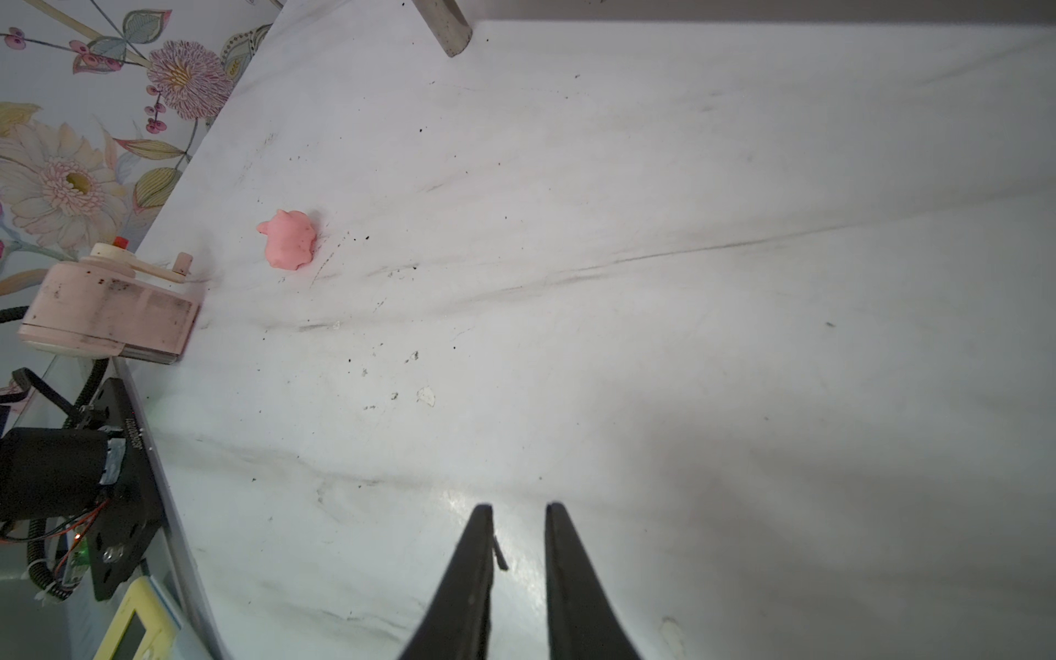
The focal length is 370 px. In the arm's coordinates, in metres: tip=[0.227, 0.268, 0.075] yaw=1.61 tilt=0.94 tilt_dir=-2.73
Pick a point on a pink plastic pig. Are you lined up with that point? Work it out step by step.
Pink plastic pig: pixel (287, 230)
Going straight down, the gripper lands at: (582, 502)
Offset right in the picture: about -0.203 m
Offset up in the picture: about 0.166 m
Picture right, in the arm's axes = (cos(yaw), sin(yaw)) = (cos(1.61), sin(1.61)) = (-0.039, 0.999)
Picture up, in the arm's axes = (-sin(yaw), cos(yaw)) = (-0.999, -0.039)
Move = offset right * picture right + offset up * picture up = -0.203 * (-0.039, 0.999) + 0.166 * (-0.999, -0.039) = (-0.158, -0.209) m
Target = tip + move = (0.227, 0.268) + (-0.158, -0.209) = (0.069, 0.059) m
Distance to move = sqrt((-0.158)^2 + (-0.209)^2) = 0.262 m
Lined up (within 0.02 m)? 0.262 >= 0.02, so no
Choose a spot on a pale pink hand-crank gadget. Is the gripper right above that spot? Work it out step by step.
Pale pink hand-crank gadget: pixel (97, 314)
Going straight down, the gripper lands at: (582, 502)
Offset right in the picture: about -0.359 m
Offset up in the picture: about 0.118 m
Picture right, in the arm's axes = (cos(yaw), sin(yaw)) = (cos(1.61), sin(1.61)) = (-0.039, 0.999)
Picture up, in the arm's axes = (-sin(yaw), cos(yaw)) = (-0.999, -0.039)
Move = offset right * picture right + offset up * picture up = -0.359 * (-0.039, 0.999) + 0.118 * (-0.999, -0.039) = (-0.104, -0.363) m
Target = tip + move = (0.227, 0.268) + (-0.104, -0.363) = (0.123, -0.095) m
Distance to move = sqrt((-0.104)^2 + (-0.363)^2) = 0.378 m
Lined up (within 0.02 m)? 0.378 >= 0.02, so no
